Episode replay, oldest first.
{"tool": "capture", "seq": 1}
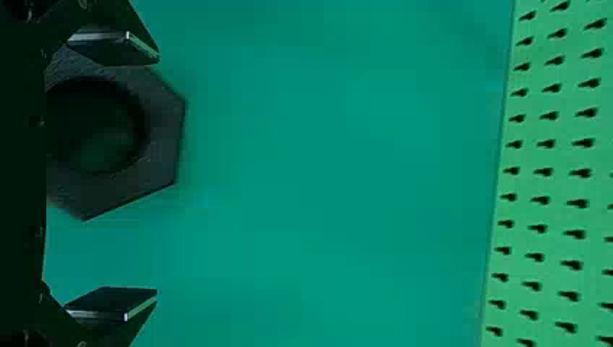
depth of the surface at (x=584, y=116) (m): 0.52
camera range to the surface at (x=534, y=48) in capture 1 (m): 0.58
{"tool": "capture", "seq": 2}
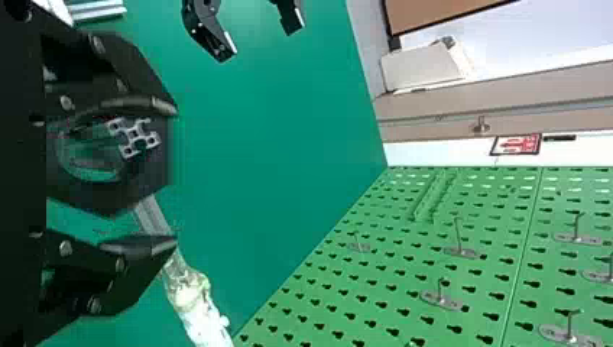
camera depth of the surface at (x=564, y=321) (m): 0.52
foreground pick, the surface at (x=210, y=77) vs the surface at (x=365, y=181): surface at (x=210, y=77)
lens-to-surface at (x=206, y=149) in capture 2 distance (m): 0.66
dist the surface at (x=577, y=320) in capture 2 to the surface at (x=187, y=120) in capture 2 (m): 0.78
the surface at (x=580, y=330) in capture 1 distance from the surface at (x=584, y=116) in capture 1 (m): 0.35
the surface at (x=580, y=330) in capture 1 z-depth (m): 0.49
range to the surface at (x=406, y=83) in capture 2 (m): 2.78
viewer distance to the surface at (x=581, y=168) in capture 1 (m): 0.51
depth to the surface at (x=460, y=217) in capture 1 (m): 0.56
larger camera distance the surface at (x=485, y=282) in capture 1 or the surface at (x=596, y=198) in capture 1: surface at (x=485, y=282) in capture 1
